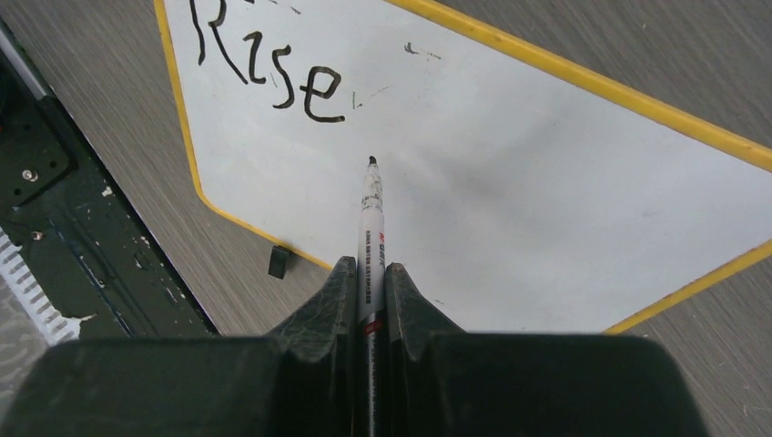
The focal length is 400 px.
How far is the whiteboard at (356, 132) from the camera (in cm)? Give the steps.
Real span ≈ 28.7 cm
Edges: (173, 51), (689, 282)
Apparent span = sqrt((689 - 173)^2 + (282 - 51)^2) = 565 px
Depth = focal length * real span / apparent span = 400 * 28.7 / 565 = 20.3 cm
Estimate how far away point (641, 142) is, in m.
0.15
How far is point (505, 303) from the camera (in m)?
0.26
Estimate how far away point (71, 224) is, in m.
0.34
